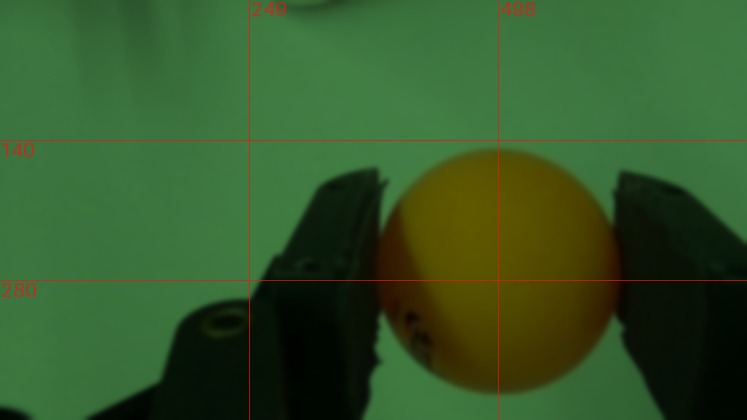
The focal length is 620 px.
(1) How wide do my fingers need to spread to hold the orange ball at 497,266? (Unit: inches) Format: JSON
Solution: {"estimate_in": 1.3}
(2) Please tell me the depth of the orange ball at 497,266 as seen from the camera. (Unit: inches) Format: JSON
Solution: {"estimate_in": 2.8}
